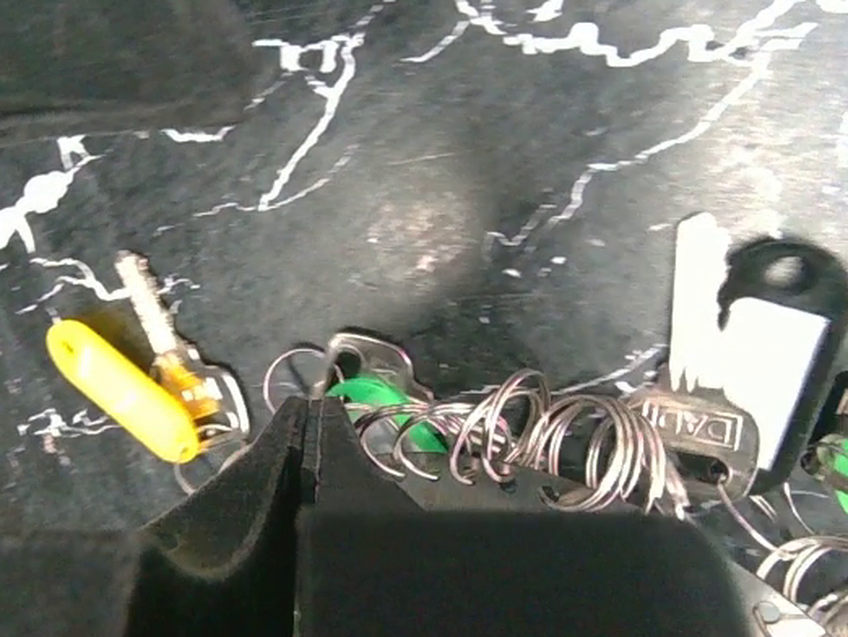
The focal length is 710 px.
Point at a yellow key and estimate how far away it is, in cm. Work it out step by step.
Location: (98, 369)
Endpoints: (51, 328), (197, 454)
Apparent span = sqrt((197 - 51)**2 + (454 - 328)**2) = 193 px
Actual span ~ 5.0 cm
Distance = focal length * actual span / apparent span = 710 * 5.0 / 193 = 18.4 cm
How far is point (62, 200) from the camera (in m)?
0.17
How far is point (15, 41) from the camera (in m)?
0.08
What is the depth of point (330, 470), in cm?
10.1
